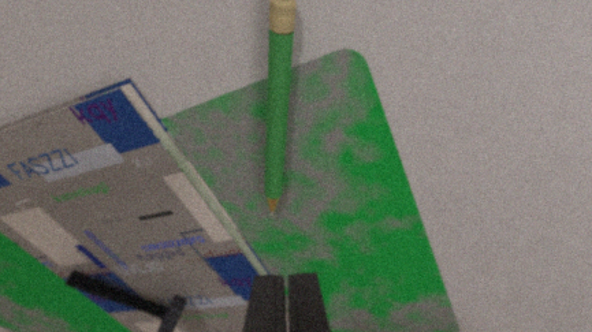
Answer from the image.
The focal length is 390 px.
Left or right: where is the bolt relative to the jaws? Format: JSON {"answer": "left"}
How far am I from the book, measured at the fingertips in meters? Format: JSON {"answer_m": 0.155}
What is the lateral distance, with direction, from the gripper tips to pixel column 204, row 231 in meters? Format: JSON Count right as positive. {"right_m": -0.049}
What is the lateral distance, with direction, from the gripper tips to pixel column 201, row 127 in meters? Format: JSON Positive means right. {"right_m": -0.039}
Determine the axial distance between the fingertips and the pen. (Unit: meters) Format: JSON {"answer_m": 0.078}
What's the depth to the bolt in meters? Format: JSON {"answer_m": 0.263}
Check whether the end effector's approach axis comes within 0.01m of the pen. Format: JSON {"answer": false}
